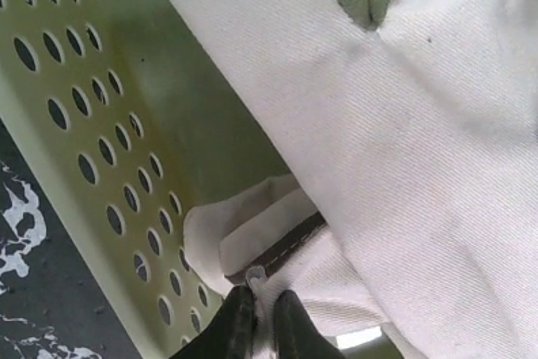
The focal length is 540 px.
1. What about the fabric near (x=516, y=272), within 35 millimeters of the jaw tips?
No
